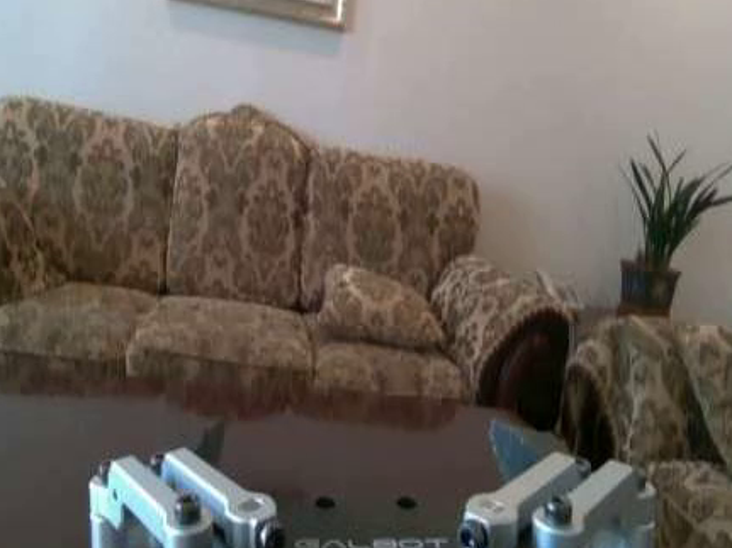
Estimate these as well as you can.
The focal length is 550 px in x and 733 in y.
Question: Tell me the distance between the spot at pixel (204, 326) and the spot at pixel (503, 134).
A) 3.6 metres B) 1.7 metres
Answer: B)

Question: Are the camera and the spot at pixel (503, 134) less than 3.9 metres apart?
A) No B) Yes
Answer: B)

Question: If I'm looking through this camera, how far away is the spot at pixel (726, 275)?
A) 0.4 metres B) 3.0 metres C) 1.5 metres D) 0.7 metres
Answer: B)

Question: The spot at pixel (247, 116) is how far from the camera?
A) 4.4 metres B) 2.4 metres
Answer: B)

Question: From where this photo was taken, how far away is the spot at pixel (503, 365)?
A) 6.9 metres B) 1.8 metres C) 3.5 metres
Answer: B)

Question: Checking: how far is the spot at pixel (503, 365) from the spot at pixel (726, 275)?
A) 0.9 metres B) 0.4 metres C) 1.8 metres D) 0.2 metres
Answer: C)

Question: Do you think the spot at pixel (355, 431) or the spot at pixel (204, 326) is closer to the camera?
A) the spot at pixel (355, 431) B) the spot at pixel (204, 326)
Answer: A)

